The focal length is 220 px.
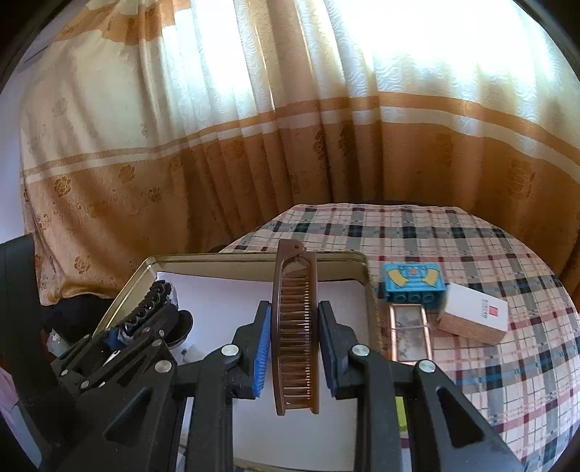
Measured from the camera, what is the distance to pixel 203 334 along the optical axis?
0.696 feet

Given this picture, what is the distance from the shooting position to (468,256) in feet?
0.746

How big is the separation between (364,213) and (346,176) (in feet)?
0.807

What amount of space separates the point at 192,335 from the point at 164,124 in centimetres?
108.9

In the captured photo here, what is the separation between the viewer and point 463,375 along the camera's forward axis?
0.130 meters

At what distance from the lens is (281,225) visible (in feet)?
1.172

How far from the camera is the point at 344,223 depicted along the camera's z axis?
33.2 cm

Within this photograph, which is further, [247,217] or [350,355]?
[247,217]

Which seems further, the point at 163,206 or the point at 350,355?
the point at 163,206

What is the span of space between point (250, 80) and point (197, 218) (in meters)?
0.829

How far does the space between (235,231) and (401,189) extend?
85.6cm

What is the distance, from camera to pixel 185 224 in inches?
42.16

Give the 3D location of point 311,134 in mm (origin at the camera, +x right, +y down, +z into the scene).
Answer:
(48, -281, 491)

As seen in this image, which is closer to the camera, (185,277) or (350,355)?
(350,355)

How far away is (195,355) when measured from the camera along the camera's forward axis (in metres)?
0.192

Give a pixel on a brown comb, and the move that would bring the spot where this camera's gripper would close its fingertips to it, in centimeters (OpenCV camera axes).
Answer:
(295, 327), offset (0.1, 0.3, -1.9)

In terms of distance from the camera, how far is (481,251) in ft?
0.735

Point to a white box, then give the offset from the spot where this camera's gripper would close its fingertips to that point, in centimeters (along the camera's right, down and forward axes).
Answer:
(475,312), offset (17.0, 2.2, 2.0)

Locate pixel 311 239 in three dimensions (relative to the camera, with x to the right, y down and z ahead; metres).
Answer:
(0.028, -0.016, 0.320)

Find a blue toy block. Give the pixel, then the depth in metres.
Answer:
[413, 283], 0.191 metres

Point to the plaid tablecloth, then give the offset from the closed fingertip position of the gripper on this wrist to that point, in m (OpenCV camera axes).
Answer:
[471,254], offset (0.240, -0.031, 0.099)
